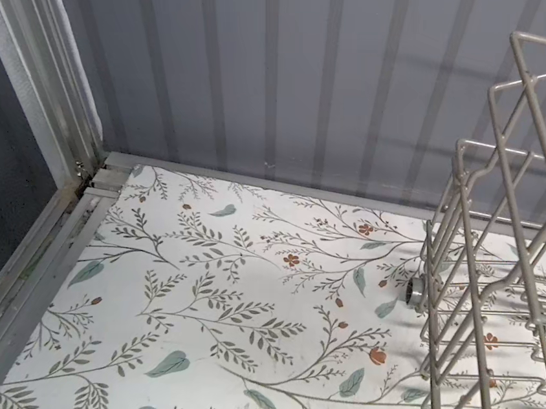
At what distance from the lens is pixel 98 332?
395 millimetres

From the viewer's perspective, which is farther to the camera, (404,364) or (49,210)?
(49,210)

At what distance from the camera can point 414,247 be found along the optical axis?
459 mm

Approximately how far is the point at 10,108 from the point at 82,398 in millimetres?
273

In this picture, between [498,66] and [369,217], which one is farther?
[369,217]

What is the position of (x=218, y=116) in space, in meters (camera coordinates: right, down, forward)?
(-0.053, -0.088, 0.520)

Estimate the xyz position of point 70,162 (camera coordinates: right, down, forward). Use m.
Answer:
(-0.215, -0.040, 0.564)

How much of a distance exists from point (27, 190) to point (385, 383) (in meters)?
0.409

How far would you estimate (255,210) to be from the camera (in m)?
0.493

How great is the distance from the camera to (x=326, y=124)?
19.36 inches

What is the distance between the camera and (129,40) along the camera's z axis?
48.7cm

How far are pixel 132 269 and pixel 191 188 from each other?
110mm

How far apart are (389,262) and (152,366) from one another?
238mm

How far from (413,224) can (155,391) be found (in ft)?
0.994

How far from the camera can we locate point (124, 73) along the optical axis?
0.514 metres

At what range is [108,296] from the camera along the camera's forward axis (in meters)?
0.420

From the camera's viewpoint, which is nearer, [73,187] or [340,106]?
[340,106]

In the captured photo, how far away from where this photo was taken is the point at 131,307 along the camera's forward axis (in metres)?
0.411

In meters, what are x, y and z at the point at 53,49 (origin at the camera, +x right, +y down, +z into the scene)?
(-0.197, -0.134, 0.493)

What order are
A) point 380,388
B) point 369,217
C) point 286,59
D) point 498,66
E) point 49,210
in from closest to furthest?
point 380,388
point 498,66
point 286,59
point 369,217
point 49,210

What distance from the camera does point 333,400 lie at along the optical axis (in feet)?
1.140

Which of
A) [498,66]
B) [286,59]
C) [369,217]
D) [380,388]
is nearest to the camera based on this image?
[380,388]

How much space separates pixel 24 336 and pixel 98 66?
25.9 centimetres
